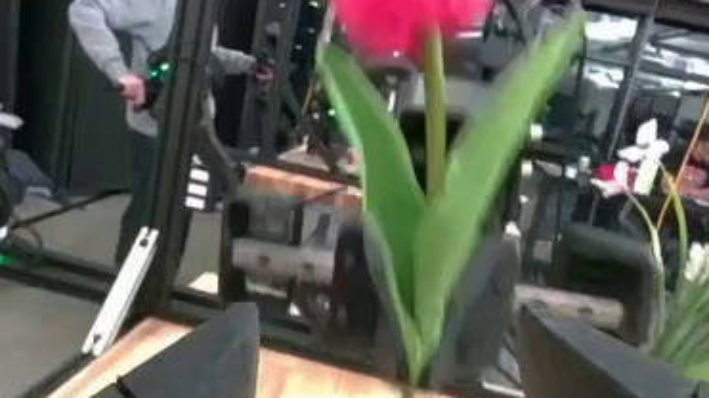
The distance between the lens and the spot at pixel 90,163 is 139 inches.
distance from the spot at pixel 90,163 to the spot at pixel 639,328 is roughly 144 inches
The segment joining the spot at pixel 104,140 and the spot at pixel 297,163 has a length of 80 inches.
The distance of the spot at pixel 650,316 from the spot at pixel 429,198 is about 6 inches.
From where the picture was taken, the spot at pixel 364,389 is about 26 inches away.
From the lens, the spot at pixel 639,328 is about 10 inches away.
